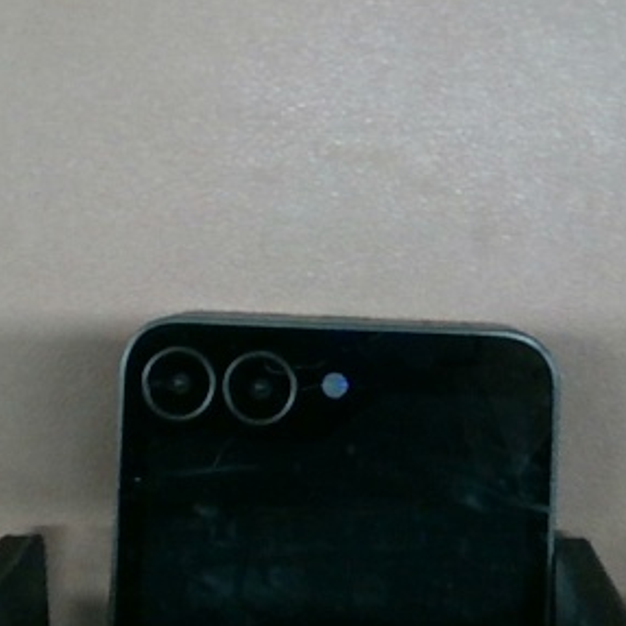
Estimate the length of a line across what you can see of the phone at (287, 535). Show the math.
True size ≈ 7.1 cm
Endpoints: (116, 530), (550, 544)
Apparent size = √((550 − 116)² + (544 − 530)²) = 434 px
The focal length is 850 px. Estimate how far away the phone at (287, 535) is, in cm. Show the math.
Depth = focal length × true size / apparent size = 850 × 7.1 / 434 = 13.9 cm
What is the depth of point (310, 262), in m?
0.149
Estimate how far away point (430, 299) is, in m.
0.148
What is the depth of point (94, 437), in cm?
15.0
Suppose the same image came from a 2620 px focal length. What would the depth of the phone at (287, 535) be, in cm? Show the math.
Depth = focal length × true size / apparent size = 2620 × 7.1 / 434 = 42.9 cm
